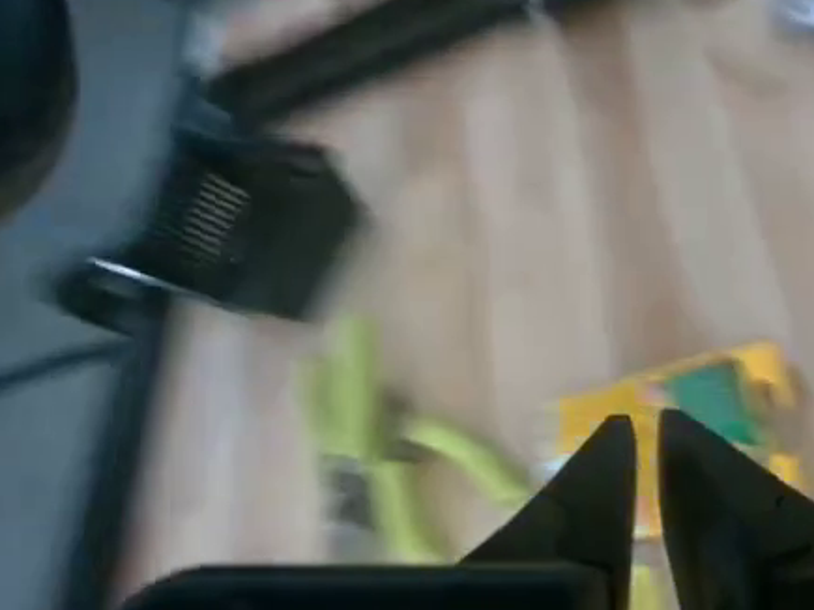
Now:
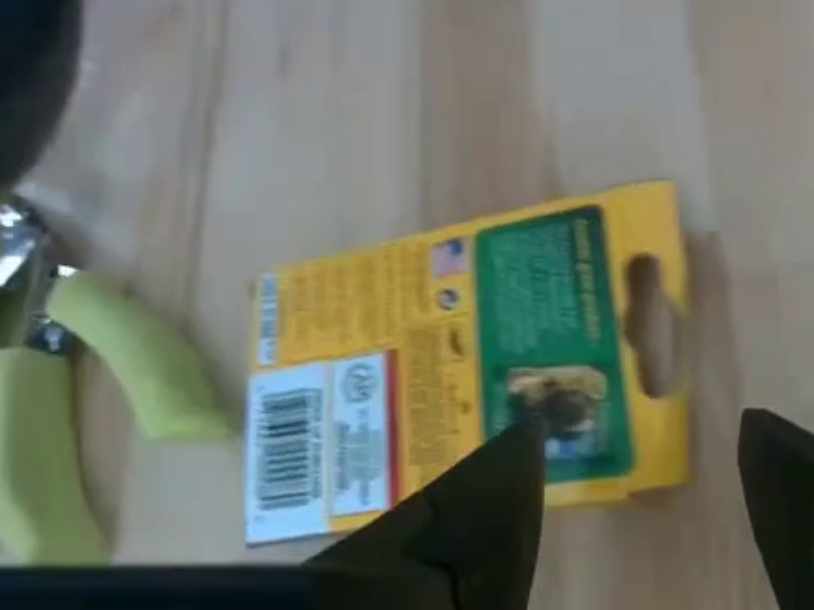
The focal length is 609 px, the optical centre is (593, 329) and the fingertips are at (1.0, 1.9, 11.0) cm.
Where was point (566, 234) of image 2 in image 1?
[726, 374]
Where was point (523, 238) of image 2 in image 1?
[701, 377]
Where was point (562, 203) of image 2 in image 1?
[717, 358]
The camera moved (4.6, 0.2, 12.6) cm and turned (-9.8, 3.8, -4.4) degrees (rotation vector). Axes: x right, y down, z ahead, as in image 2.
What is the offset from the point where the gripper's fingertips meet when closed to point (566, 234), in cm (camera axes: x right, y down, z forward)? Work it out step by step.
In image 1: (726, 374)
Lens distortion: small
Corrected for the turn = (726, 374) rotated by (9.8, -3.8, 4.4) degrees = (684, 278)
Parallax in x = 684 - 566 = 118 px
Pixels from centre = 684 - 593 = 91 px
Depth = (focal length * move right - pixels from centre * move ahead) / parallax = (609 * 4.6 - 91 * 12.6) / 118 = (2801.4 - 1146.6) / 118 = 1654.8 / 118 = 14.0 cm
Right of the camera = (x - centre x) * depth / focal length = (566 - 593) * 14.0 / 609 = -0.6 cm
Down from the camera = (y - centre y) * depth / focal length = (234 - 329) * 14.0 / 609 = -2.2 cm
From the fingertips = (right, down, depth) - fingertips = (-0.6, -2.2, 14.0) - (1.0, 1.9, 11.0) = (-1.6, -4.1, 3.0) cm
Between the fingers? no
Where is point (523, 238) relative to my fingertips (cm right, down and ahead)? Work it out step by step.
In image 1: (701, 377)
Lens distortion: small
Corrected for the turn = (701, 377) rotated by (9.8, -3.8, 4.4) degrees = (660, 279)
Parallax in x = 660 - 523 = 137 px
Pixels from centre = 660 - 593 = 67 px
Depth = (focal length * move right - pixels from centre * move ahead) / parallax = (609 * 4.6 - 67 * 12.6) / 137 = (2801.4 - 844.2) / 137 = 1957.2 / 137 = 14.3 cm
Right of the camera = (x - centre x) * depth / focal length = (523 - 593) * 14.3 / 609 = -1.6 cm
Down from the camera = (y - centre y) * depth / focal length = (238 - 329) * 14.3 / 609 = -2.1 cm
From the fingertips = (right, down, depth) - fingertips = (-1.6, -2.1, 14.3) - (1.0, 1.9, 11.0) = (-2.6, -4.0, 3.3) cm
Between the fingers? no
